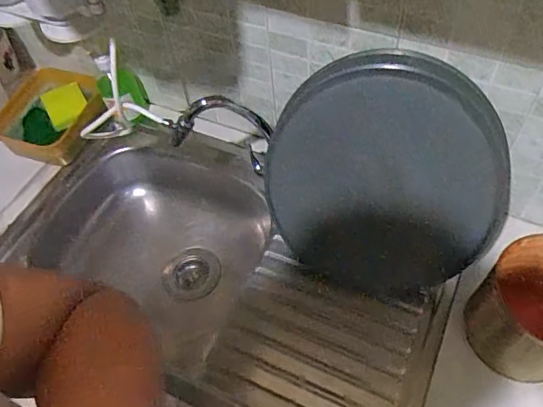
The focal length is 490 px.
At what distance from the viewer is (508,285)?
0.704 meters

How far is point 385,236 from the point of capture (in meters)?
0.764

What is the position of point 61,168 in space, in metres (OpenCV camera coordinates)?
(-0.433, -0.072, 1.019)

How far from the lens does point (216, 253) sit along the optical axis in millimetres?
979

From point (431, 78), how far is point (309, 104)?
0.598 feet

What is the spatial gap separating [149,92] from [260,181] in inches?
12.94

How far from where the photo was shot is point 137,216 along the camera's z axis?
3.495ft

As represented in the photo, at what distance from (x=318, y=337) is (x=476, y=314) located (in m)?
0.242

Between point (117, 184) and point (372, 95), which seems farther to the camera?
point (117, 184)

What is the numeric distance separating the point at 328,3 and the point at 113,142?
555 mm

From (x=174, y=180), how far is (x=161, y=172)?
0.031 metres

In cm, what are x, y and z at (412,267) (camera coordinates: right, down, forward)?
(22.3, 10.1, 76.1)

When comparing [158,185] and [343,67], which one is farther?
[158,185]

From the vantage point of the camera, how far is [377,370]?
2.310 ft

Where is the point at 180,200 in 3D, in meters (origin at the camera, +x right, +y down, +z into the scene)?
(-0.192, -0.006, 1.039)

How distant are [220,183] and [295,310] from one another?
13.18 inches

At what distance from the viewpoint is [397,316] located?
0.760 m

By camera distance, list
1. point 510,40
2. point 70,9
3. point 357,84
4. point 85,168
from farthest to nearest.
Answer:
point 85,168 → point 70,9 → point 357,84 → point 510,40

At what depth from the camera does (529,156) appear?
714 mm

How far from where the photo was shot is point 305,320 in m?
0.755

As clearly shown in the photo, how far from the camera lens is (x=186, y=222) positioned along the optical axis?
1.044m

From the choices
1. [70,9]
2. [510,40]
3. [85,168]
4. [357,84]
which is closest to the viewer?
[510,40]
